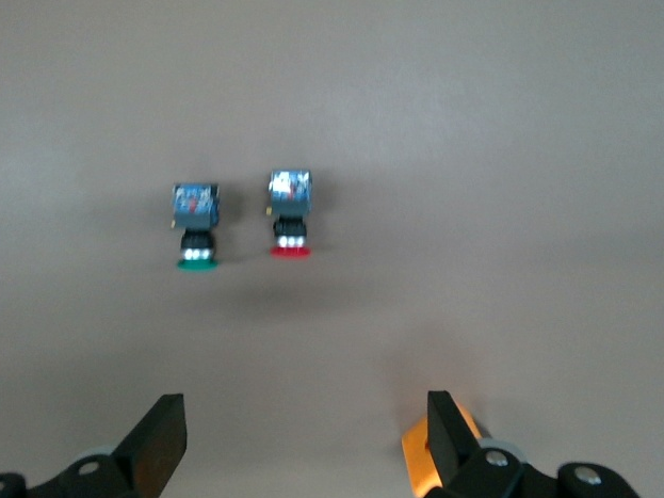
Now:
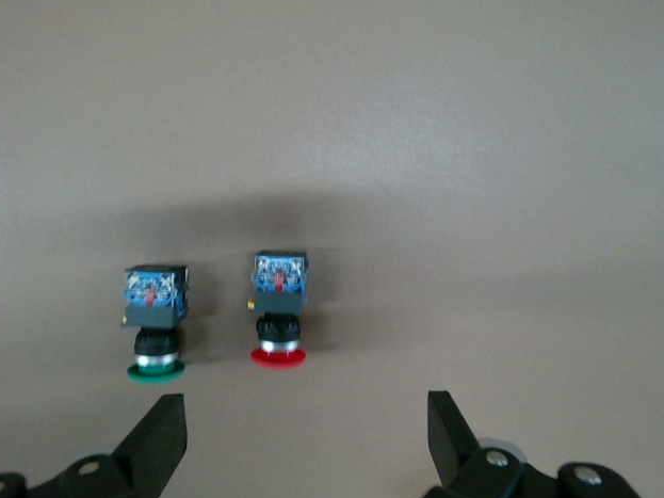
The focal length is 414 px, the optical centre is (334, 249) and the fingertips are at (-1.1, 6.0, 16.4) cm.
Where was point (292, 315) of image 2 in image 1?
[300, 218]
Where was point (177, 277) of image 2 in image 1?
[212, 191]
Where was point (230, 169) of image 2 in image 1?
[250, 105]
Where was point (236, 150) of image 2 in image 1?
[254, 90]
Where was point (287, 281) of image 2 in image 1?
[296, 192]
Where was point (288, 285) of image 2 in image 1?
[297, 194]
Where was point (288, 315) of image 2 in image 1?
[297, 217]
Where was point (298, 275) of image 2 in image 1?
[305, 187]
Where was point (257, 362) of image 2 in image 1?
[274, 254]
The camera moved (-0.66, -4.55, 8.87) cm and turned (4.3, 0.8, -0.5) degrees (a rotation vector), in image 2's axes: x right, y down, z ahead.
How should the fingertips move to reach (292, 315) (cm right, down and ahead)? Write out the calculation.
Match in image 1: (300, 218)
Lens distortion: small
With the camera's turn undone = (300, 218) rotated by (-4.3, -0.8, 0.5) degrees = (294, 249)
Shift in y = 249 - 315 = -66 px
Pixels from centre = 249 - 249 = 0 px
Depth = (focal length * move down - pixels from centre * move ahead) / shift = (414 * (-4.55) - 0 * 8.87) / (-66) = (-1883.7 - 0) / (-66) = -1883.7 / (-66) = 28.5 cm
Right of the camera = (x - centre x) * depth / focal length = (292 - 334) * 28.5 / 414 = -2.9 cm
Down from the camera = (y - centre y) * depth / focal length = (315 - 249) * 28.5 / 414 = 4.5 cm
Offset = (right, down, depth) - fingertips = (-2.9, 4.5, 28.5) - (-1.1, 6.0, 16.4) = (-1.8, -1.5, 12.1) cm
Is that point where the fingertips would close? no
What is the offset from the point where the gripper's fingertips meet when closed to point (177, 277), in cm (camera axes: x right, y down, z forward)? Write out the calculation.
Match in image 1: (212, 191)
Lens distortion: small
With the camera's turn undone = (212, 191) rotated by (-4.3, -0.8, 0.5) degrees = (207, 221)
Shift in y = 221 - 277 = -56 px
Pixels from centre = 221 - 249 = -28 px
Depth = (focal length * move down - pixels from centre * move ahead) / shift = (414 * (-4.55) - (-28) * 8.87) / (-56) = (-1883.7 - (-248.36)) / (-56) = -1635.34 / (-56) = 29.2 cm
Right of the camera = (x - centre x) * depth / focal length = (177 - 334) * 29.2 / 414 = -11.1 cm
Down from the camera = (y - centre y) * depth / focal length = (277 - 249) * 29.2 / 414 = 2.0 cm
Offset = (right, down, depth) - fingertips = (-11.1, 2.0, 29.2) - (-1.1, 6.0, 16.4) = (-10.0, -4.0, 12.8) cm
Is that point where the fingertips would close? no
